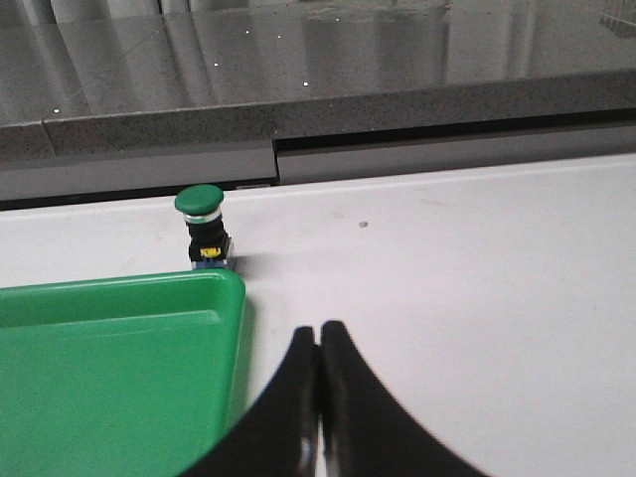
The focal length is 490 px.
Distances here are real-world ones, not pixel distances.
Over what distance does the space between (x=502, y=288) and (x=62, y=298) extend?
34.2cm

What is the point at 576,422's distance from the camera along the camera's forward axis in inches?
11.14

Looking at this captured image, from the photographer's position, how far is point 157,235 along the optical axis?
0.49m

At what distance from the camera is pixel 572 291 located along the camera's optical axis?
14.68 inches

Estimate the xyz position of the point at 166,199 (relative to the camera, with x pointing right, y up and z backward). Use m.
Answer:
(-0.166, 0.031, -0.548)

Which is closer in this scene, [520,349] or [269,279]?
[520,349]

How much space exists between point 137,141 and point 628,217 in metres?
0.48

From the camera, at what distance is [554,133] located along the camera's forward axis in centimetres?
53.9

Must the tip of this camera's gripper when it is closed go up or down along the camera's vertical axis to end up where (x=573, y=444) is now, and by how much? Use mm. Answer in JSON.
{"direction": "down", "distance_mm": 88}

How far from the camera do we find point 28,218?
53.7cm

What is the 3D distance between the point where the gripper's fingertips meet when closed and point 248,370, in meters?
0.23

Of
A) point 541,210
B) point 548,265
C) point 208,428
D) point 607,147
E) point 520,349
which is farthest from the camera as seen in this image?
point 607,147

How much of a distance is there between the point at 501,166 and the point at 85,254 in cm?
44.7

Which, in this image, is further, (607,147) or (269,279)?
(607,147)

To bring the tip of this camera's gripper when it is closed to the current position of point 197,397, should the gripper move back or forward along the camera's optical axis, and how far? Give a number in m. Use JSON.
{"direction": "forward", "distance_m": 0.201}

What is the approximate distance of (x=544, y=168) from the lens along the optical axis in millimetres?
535

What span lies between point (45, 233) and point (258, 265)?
24.2 centimetres

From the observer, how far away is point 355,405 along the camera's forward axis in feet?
0.26

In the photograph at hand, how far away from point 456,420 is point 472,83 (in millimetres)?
331

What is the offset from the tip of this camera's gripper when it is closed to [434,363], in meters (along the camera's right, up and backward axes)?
(0.077, -0.059, -0.210)

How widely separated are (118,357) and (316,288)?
0.15m

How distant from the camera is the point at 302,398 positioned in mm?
81

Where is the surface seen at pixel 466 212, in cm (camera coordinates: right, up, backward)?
(14.8, 1.4, -47.7)

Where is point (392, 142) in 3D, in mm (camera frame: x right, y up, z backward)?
(86, 94, -547)

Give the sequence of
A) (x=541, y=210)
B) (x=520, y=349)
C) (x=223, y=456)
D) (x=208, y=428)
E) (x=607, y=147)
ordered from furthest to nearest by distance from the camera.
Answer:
(x=607, y=147) → (x=541, y=210) → (x=520, y=349) → (x=208, y=428) → (x=223, y=456)

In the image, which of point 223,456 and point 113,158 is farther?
point 113,158

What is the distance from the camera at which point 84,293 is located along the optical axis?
38.3cm
